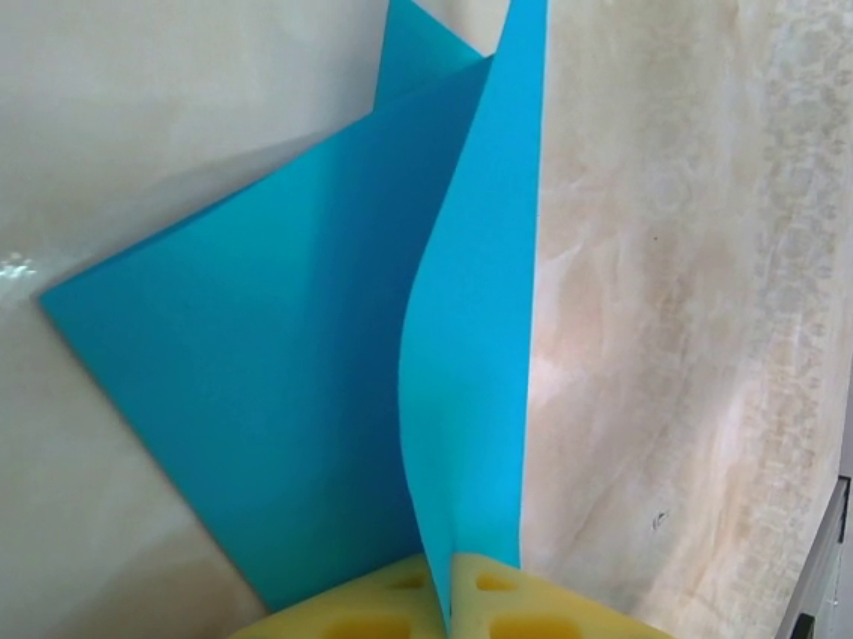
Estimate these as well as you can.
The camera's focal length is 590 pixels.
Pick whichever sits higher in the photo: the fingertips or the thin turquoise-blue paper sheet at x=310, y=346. the thin turquoise-blue paper sheet at x=310, y=346
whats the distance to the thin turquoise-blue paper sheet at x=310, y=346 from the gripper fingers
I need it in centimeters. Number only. 4.6
